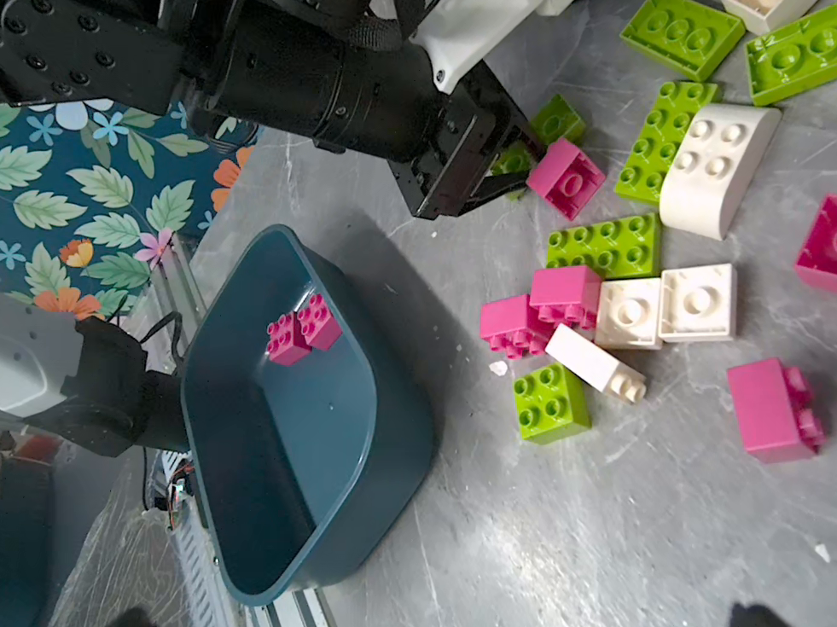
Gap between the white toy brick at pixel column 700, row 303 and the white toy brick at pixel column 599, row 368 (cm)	2.0
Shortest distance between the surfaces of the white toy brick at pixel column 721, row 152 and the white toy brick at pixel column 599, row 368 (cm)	6.8
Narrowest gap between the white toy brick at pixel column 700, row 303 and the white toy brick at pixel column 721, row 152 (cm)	1.7
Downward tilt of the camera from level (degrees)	42
